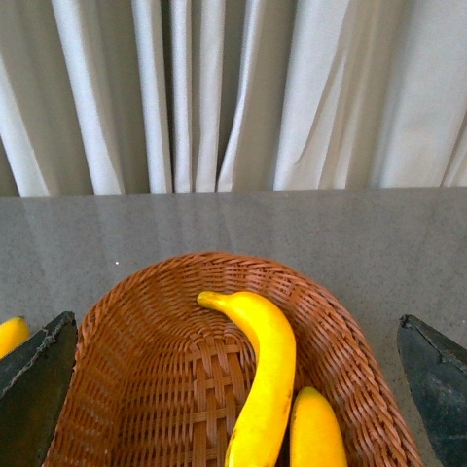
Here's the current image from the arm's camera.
Question: how far left right up down to get on the wicker basket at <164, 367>
(Unit: cm)
Answer: 4.5 cm to the left; 20.5 cm down

Question: What's the approach distance from the fingertips to the wicker basket in cm?
Answer: 16.7 cm

Question: how far forward along the gripper's pointing direction is the long curved banana at <12, 333> relative to the finger tips
(Unit: cm)
Answer: 19.1 cm

Question: How should I move — left/right, up/down — so the gripper aims at the long curved banana at <12, 333> in cm?
Answer: 19.0 cm to the left; 18.8 cm down

